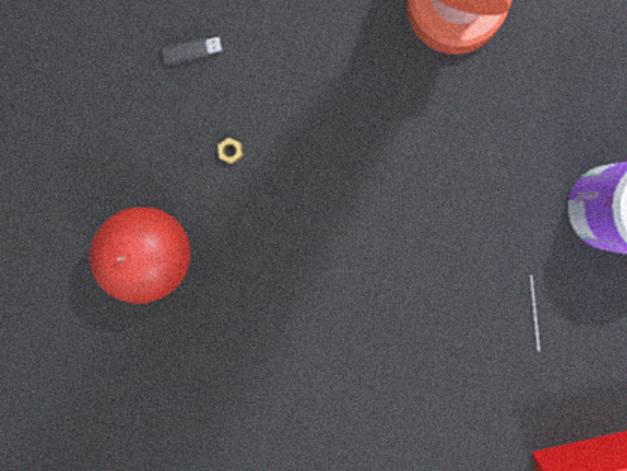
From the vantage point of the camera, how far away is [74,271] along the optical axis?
58.4cm

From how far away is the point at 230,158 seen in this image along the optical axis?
21.93 inches

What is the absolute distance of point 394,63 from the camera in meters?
0.55

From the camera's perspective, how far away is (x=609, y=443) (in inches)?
21.02

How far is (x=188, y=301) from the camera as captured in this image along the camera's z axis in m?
0.58

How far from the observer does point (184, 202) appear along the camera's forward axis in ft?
1.88
